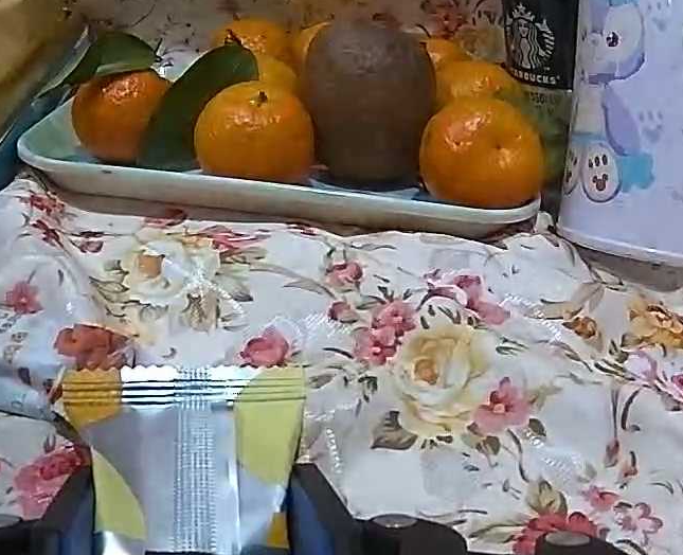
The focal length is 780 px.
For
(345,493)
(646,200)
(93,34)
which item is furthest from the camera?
(93,34)

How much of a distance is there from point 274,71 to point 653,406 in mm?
180

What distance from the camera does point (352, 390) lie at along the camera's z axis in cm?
19.3

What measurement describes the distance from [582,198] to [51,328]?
0.17m

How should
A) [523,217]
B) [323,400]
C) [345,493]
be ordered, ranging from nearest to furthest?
1. [345,493]
2. [323,400]
3. [523,217]

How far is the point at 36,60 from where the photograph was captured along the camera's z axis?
30.5 centimetres

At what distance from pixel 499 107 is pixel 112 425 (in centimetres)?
17.7

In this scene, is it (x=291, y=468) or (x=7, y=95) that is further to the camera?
(x=7, y=95)

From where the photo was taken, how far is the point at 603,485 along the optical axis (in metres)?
0.17

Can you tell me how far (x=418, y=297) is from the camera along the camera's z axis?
0.718 feet

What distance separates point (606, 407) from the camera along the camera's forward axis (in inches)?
7.36

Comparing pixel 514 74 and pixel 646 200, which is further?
pixel 514 74

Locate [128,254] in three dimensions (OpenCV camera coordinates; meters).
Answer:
(-0.064, -0.007, 0.234)

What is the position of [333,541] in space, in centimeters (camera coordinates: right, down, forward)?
(0.0, 3.5, 10.2)

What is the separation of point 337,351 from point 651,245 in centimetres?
11.0

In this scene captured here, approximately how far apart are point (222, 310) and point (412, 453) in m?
0.07

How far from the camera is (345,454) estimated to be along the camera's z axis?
0.580 ft

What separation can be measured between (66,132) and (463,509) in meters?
0.21

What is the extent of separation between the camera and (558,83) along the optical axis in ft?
0.98

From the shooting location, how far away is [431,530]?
3.86 inches

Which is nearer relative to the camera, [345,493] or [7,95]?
[345,493]

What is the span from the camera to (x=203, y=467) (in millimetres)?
138

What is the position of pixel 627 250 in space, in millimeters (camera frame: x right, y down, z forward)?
(92, -9, 242)
